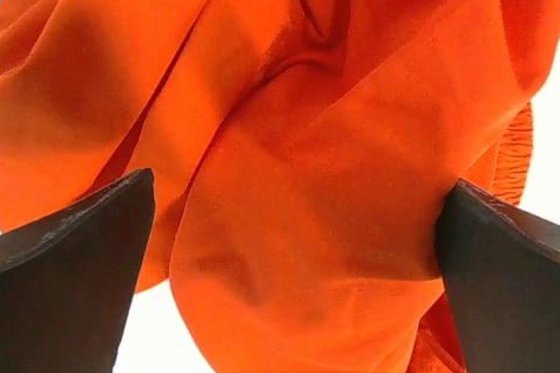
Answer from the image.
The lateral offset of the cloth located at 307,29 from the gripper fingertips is 0.3 inches to the right.
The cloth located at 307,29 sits 6.8 inches from the camera.
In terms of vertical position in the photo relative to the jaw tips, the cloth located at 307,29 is further up.
